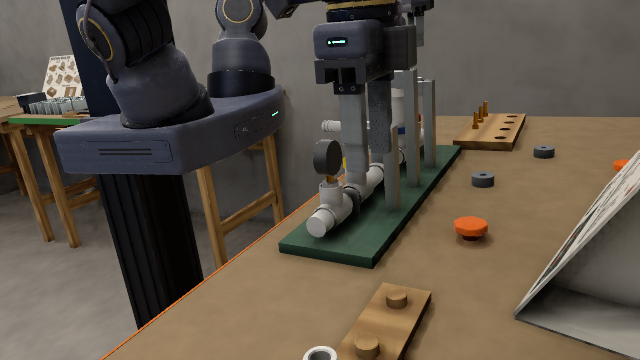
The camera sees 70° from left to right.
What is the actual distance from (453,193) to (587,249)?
0.340 metres

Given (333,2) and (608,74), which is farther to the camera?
(608,74)

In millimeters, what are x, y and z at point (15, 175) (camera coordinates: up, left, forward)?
(37, 2480, 3707)

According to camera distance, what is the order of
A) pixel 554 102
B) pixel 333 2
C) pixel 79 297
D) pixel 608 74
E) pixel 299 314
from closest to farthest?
pixel 333 2 → pixel 299 314 → pixel 608 74 → pixel 554 102 → pixel 79 297

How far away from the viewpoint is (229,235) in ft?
8.642

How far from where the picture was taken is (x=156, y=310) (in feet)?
3.661

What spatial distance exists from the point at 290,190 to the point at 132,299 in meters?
1.504

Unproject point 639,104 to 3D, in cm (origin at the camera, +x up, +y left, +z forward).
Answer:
(27.7, -117.2, 167.0)

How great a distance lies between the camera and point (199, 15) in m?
2.471

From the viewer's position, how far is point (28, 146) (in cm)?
373.0

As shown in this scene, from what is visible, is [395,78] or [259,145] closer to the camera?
[395,78]

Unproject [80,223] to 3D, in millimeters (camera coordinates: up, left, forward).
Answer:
(-291, 1603, 3046)

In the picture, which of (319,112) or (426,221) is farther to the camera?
(319,112)

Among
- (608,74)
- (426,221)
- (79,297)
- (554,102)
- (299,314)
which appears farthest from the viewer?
(79,297)

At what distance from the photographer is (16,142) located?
259.4 cm

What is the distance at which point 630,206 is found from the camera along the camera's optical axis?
452mm

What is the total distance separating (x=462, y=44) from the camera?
6.194 feet

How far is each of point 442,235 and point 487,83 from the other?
1.406 metres

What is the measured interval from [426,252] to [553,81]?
1.456 meters

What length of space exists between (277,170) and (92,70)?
1.528 meters

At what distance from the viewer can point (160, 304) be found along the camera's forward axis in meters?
1.111

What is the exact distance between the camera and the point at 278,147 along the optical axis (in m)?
2.521

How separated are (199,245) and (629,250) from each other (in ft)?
7.636
